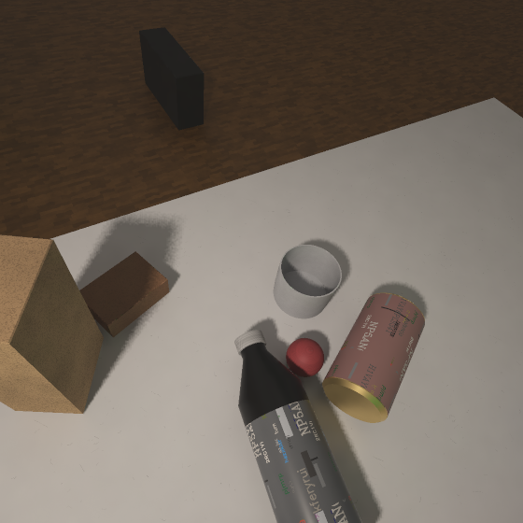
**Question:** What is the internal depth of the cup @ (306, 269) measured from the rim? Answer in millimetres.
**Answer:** Roughly 52 mm.

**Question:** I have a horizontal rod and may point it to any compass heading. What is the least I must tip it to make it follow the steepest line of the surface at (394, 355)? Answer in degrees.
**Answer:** Roughly 20 deg.

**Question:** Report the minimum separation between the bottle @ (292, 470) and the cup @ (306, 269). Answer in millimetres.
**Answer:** Roughly 51 mm.

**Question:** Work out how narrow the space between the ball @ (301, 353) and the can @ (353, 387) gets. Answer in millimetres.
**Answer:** Roughly 8 mm.

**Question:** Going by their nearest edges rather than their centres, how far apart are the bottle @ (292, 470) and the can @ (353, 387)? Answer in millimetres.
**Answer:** Roughly 22 mm.

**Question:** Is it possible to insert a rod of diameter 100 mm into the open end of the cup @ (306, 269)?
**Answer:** No.

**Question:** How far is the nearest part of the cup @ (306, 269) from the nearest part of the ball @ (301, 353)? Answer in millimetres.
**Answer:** Roughly 34 mm.

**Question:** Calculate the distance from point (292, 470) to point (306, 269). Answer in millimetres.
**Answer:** Roughly 237 mm.

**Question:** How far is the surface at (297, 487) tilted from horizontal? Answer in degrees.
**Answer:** Roughly 25 deg.

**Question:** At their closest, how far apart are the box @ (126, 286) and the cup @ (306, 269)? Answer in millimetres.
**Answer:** Roughly 121 mm.

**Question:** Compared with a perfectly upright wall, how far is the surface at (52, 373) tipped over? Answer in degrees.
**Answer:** Roughly 0 deg.

